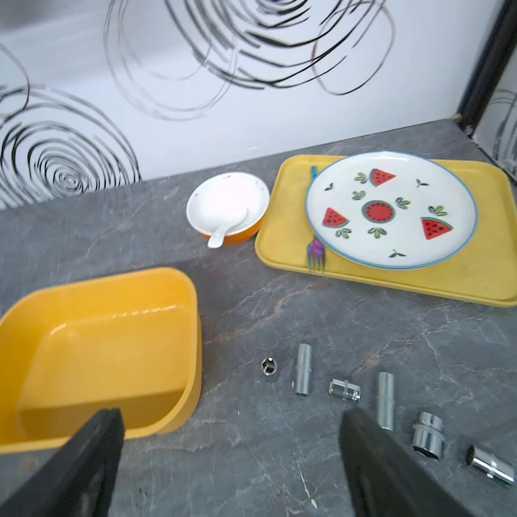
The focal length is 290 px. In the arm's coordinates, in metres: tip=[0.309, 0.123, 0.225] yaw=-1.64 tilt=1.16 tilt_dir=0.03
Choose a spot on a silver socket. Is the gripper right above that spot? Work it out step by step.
Silver socket: pixel (303, 352)
Spot straight below the gripper: (286, 480)
Gap right in the image ≈ 0.031 m
Gap up in the image ≈ 0.101 m
Image right, in the arm's axes = (cos(yaw), sin(yaw)) = (cos(-1.64), sin(-1.64)) = (-0.069, -0.998)
Image up, in the arm's axes = (-sin(yaw), cos(yaw)) = (0.998, -0.069)
Move = gap right × image right + gap up × image up = 0.031 × (-0.069, -0.998) + 0.101 × (0.998, -0.069) = (0.099, -0.038) m
Goal = tip + move = (0.309, 0.123) + (0.099, -0.038) = (0.408, 0.085) m
Length of the move = √(0.099² + (-0.038)²) = 0.106 m
Lined up (within 0.02 m)? 0.106 ≥ 0.02, so no
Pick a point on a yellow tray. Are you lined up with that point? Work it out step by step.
Yellow tray: pixel (487, 275)
Spot straight below the gripper: (286, 480)
Gap right in the image ≈ 0.246 m
Gap up in the image ≈ 0.174 m
Image right, in the arm's axes = (cos(yaw), sin(yaw)) = (cos(-1.64), sin(-1.64)) = (-0.069, -0.998)
Image up, in the arm's axes = (-sin(yaw), cos(yaw)) = (0.998, -0.069)
Move = gap right × image right + gap up × image up = 0.246 × (-0.069, -0.998) + 0.174 × (0.998, -0.069) = (0.157, -0.258) m
Goal = tip + move = (0.309, 0.123) + (0.157, -0.258) = (0.466, -0.135) m
Length of the move = √(0.157² + (-0.258)²) = 0.302 m
Lined up (within 0.02 m)? 0.302 ≥ 0.02, so no
